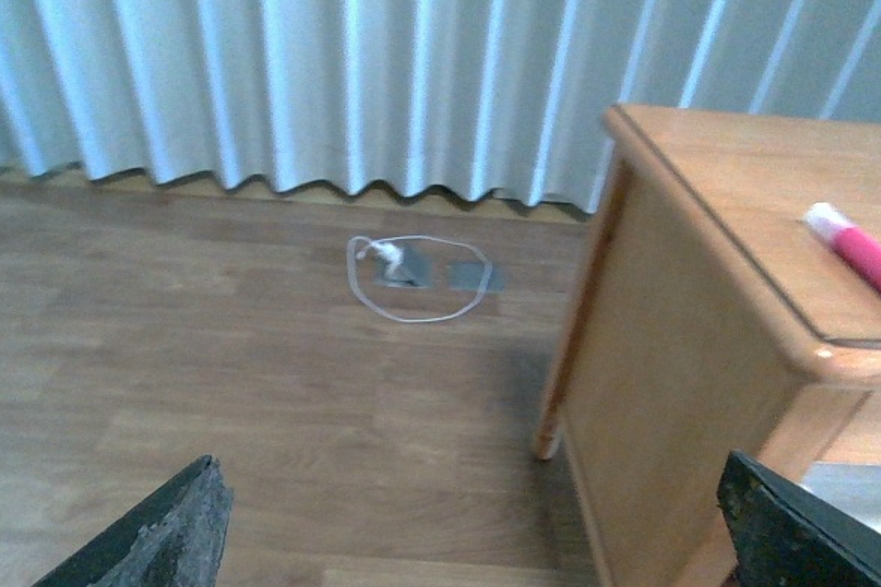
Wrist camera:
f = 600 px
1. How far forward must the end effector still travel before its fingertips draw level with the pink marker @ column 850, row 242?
about 266 mm
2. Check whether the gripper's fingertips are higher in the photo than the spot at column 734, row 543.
yes
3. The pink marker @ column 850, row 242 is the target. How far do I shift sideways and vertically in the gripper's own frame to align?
256 mm to the right; 49 mm down
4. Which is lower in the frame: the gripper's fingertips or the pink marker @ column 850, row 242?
the gripper's fingertips
